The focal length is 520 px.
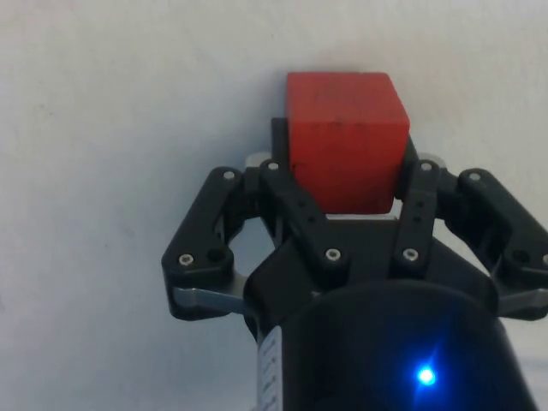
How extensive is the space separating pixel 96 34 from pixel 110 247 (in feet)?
0.422

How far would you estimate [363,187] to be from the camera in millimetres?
209

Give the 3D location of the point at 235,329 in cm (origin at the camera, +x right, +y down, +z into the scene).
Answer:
(-2.9, 8.4, 38.2)

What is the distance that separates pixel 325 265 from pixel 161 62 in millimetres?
159

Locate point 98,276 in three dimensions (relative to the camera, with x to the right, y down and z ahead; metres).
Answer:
(-0.111, 0.039, 0.328)

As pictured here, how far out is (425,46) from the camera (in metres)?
0.266

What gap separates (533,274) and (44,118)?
8.90 inches

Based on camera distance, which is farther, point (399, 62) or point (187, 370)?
point (187, 370)

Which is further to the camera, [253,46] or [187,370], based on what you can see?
[187,370]

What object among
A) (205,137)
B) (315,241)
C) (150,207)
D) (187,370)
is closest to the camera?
(315,241)

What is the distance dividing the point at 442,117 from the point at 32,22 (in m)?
0.213

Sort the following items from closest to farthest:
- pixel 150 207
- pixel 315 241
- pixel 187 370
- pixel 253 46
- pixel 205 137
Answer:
pixel 315 241 → pixel 253 46 → pixel 205 137 → pixel 150 207 → pixel 187 370

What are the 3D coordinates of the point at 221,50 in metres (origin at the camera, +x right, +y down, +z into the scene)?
(-0.026, -0.079, 0.251)

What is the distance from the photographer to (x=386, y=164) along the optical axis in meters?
0.203

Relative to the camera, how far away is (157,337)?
37.3cm

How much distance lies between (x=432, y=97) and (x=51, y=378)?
324mm

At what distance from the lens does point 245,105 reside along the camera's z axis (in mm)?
271

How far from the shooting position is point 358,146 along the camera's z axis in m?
0.198

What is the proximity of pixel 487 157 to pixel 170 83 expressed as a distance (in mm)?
193

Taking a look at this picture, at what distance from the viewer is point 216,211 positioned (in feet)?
0.562

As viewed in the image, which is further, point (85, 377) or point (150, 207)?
point (85, 377)

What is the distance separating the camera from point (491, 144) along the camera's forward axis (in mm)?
313

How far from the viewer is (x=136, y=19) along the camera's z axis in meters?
0.236
